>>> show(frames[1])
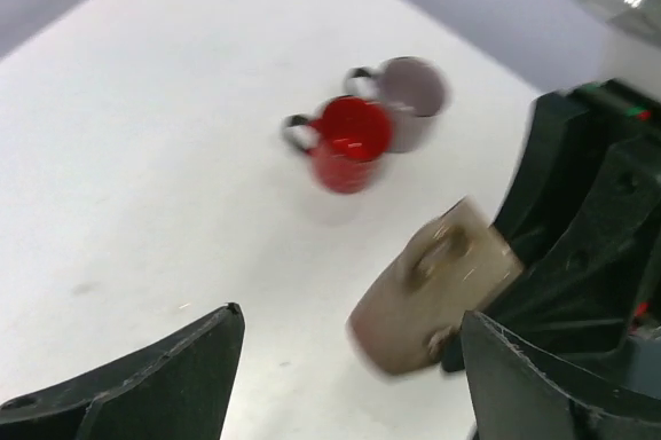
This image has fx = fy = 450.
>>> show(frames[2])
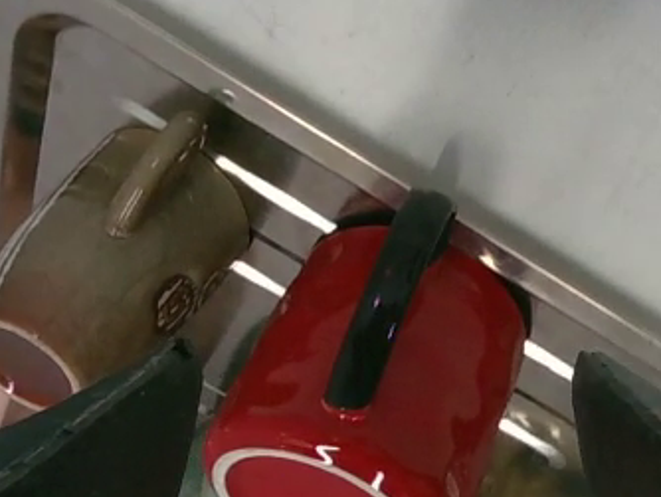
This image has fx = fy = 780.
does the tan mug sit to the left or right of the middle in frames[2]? Left
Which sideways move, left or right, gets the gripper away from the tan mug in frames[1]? Left
